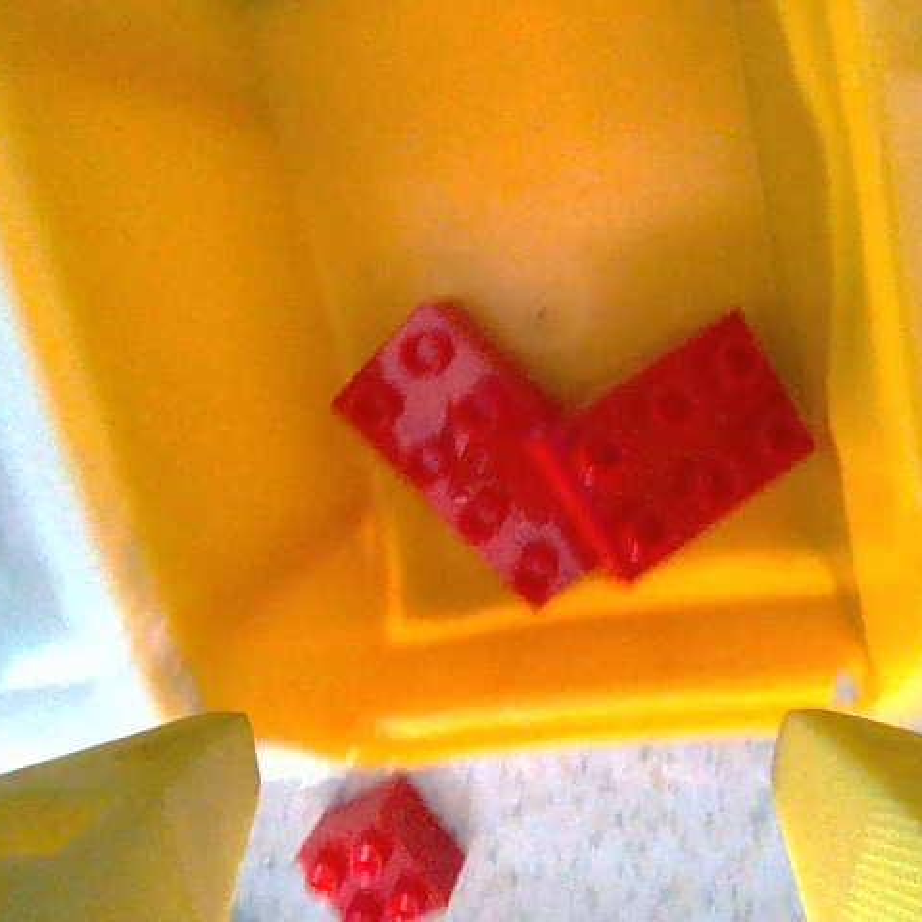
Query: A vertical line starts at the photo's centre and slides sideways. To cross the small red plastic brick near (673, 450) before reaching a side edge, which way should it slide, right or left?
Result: right
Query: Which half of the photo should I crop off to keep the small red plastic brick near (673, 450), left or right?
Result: left
